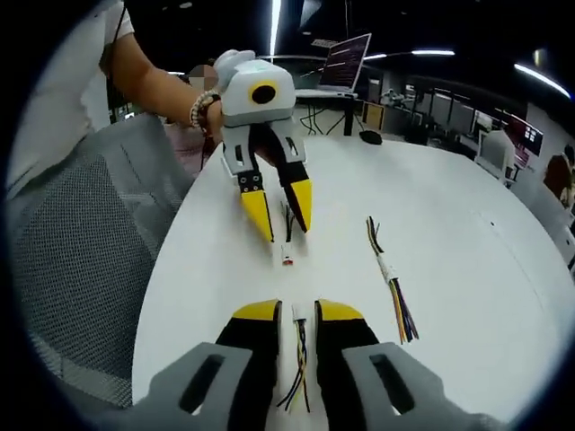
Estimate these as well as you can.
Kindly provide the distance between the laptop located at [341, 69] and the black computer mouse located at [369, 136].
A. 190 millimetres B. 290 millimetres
B
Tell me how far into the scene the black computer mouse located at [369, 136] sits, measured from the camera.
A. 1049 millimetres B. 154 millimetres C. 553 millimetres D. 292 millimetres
C
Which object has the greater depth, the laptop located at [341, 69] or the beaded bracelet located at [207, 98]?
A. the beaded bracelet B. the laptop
B
